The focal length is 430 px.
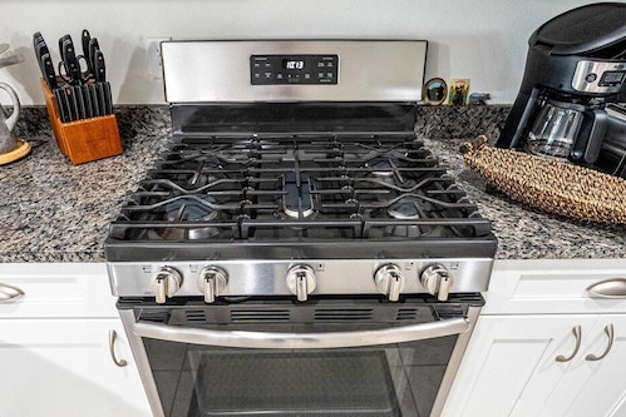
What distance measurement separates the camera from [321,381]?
3.29 ft

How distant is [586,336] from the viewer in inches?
40.6

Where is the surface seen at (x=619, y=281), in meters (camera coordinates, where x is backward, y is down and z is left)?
(-0.95, 0.16, -0.65)

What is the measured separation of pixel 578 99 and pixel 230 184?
857 millimetres

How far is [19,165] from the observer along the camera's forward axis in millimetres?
1104

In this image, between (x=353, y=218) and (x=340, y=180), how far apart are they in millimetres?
174

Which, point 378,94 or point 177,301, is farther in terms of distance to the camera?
point 378,94

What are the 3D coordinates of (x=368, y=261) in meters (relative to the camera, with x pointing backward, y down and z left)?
(-0.82, 0.10, -0.10)

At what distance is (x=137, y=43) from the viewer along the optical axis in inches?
48.8

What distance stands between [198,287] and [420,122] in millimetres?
893

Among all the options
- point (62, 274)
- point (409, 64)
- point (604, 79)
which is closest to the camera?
point (62, 274)

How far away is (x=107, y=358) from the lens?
98 centimetres

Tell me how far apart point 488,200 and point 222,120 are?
77 centimetres

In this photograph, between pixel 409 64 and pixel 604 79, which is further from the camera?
pixel 409 64

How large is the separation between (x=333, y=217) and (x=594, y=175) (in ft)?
2.03

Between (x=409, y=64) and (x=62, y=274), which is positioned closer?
(x=62, y=274)

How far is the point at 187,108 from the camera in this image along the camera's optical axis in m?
1.26

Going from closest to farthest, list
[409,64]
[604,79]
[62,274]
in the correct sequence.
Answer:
[62,274]
[604,79]
[409,64]

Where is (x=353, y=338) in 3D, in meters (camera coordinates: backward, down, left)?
(-0.87, 0.26, -0.08)

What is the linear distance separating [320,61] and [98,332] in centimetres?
92

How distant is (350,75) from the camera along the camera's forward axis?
49.9 inches

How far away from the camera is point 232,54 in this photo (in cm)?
122

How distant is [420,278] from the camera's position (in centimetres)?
84
